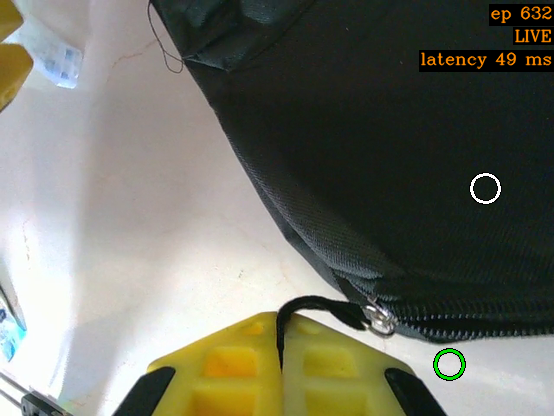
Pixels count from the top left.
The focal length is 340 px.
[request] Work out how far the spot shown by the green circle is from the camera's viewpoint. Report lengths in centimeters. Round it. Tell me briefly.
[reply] Around 19cm.
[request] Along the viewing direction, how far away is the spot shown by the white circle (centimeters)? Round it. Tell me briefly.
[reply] 15cm, roughly.
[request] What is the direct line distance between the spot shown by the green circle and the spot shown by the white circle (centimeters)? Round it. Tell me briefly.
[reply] Best guess: 11cm.
